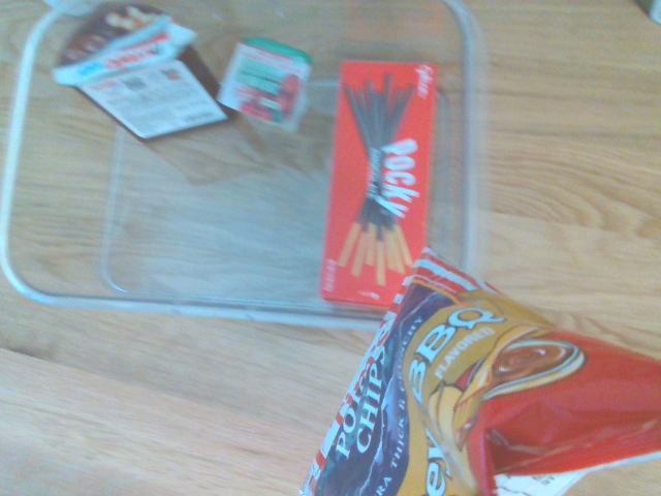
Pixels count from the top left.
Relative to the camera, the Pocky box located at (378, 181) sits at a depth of 36.0 cm.
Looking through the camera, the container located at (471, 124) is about 38.6 cm away.
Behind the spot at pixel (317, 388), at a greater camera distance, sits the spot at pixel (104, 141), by 6.7 cm.
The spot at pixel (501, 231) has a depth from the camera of 36.8 cm.
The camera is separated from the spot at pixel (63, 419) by 40.1 cm.
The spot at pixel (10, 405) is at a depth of 41.1 cm.
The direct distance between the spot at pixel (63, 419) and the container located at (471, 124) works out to 31.6 cm.
